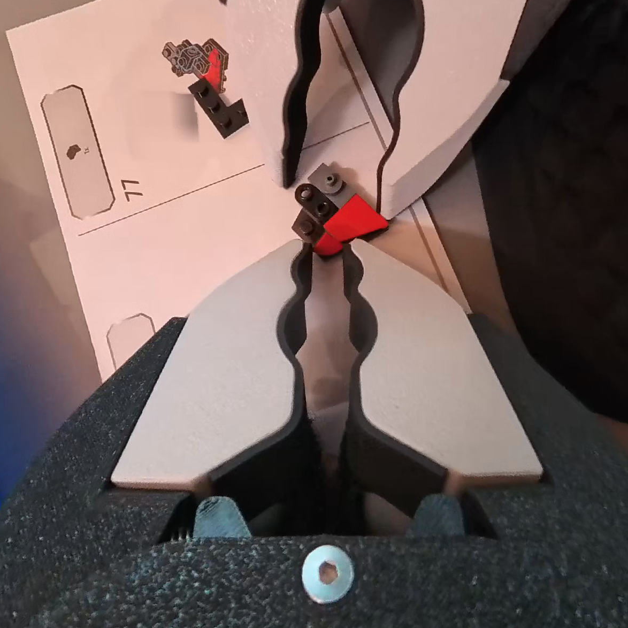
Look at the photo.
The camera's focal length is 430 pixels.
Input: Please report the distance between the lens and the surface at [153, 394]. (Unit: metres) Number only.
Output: 0.080
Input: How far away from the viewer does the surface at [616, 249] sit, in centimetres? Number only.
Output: 12.4
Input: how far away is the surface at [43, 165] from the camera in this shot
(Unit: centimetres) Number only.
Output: 16.4
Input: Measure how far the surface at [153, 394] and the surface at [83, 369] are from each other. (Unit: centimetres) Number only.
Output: 9.2
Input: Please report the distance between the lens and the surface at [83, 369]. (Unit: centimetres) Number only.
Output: 15.7
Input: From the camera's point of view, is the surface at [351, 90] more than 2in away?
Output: Yes
